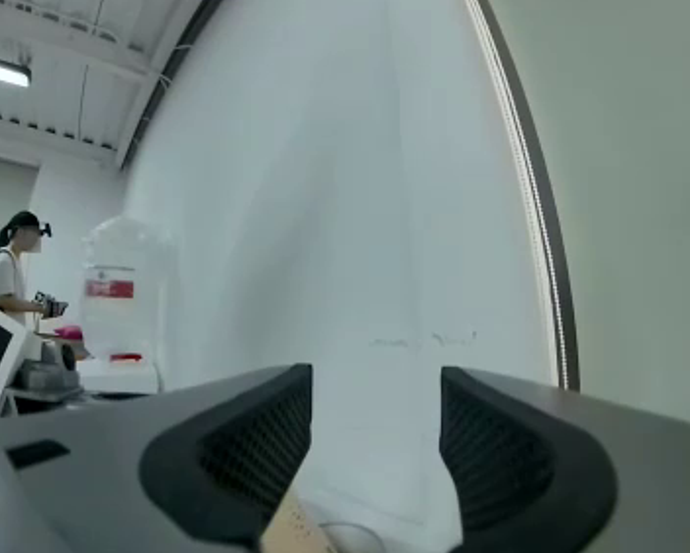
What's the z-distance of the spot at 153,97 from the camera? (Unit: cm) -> I'd estimate 205.7 centimeters.
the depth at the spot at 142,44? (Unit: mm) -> Its depth is about 1617 millimeters.
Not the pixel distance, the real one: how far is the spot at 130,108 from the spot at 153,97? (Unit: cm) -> Estimated: 60.9 centimeters.
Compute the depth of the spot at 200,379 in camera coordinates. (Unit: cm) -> Approximately 69.0 centimeters.
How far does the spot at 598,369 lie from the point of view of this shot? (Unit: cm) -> Around 29.4 centimeters.
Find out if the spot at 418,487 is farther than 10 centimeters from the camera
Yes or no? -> Yes
